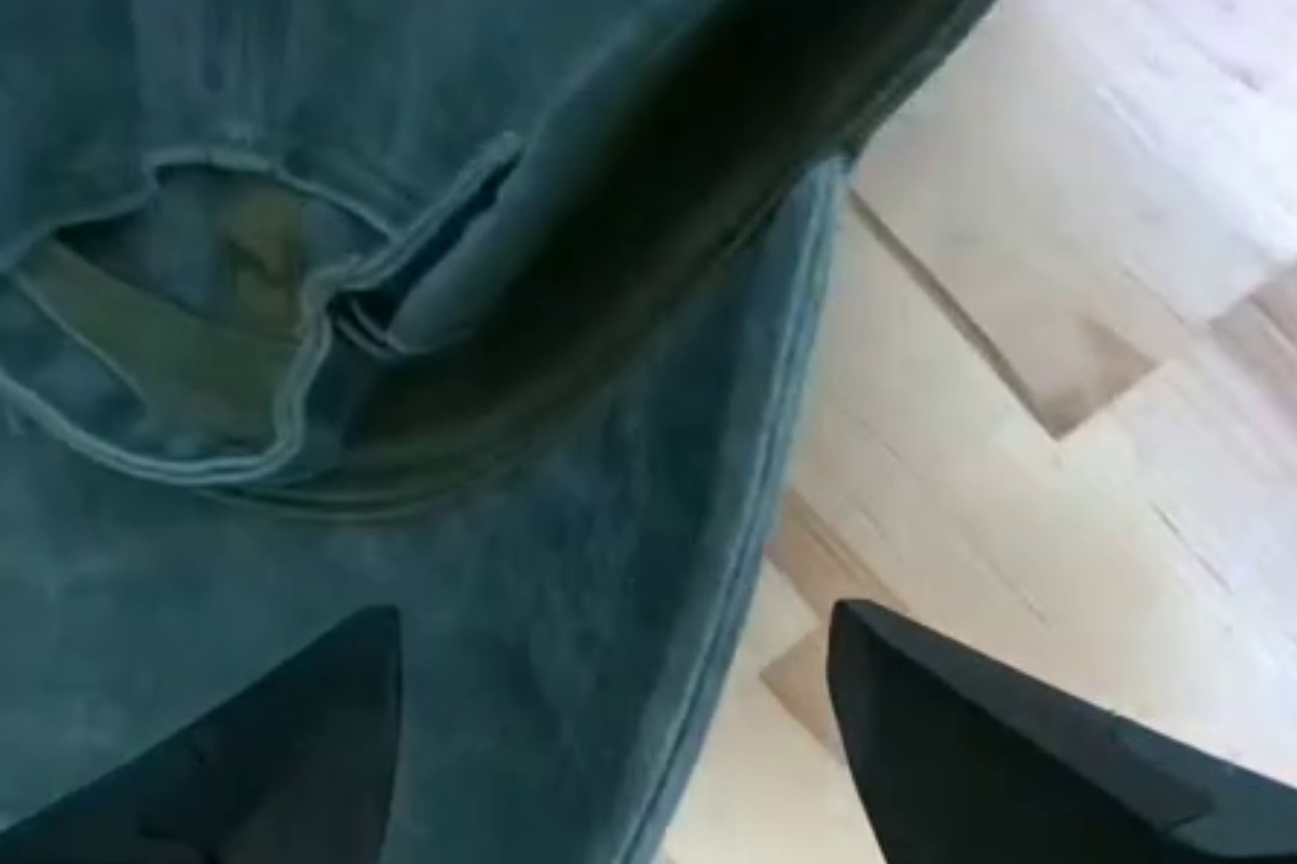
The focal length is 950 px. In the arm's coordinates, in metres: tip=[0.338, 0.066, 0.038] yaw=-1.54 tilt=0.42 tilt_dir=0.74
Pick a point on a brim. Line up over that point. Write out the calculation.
Brim: pixel (495, 560)
Where the gripper would land: (648, 639)
Gap right in the picture ≈ -0.026 m
Gap up in the picture ≈ 0.007 m
Picture right, in the arm's axes = (cos(yaw), sin(yaw)) = (cos(-1.54), sin(-1.54)) = (0.031, -1.000)
Picture up, in the arm's axes = (-sin(yaw), cos(yaw)) = (1.000, 0.031)
Move = gap right × picture right + gap up × picture up = -0.026 × (0.031, -1.000) + 0.007 × (1.000, 0.031) = (0.006, 0.026) m
Target = tip + move = (0.338, 0.066) + (0.006, 0.026) = (0.344, 0.092) m
Distance to move = √(0.006² + 0.026²) = 0.027 m
Lined up before moving (within 0.02 m)? 0.027 ≥ 0.02, so no
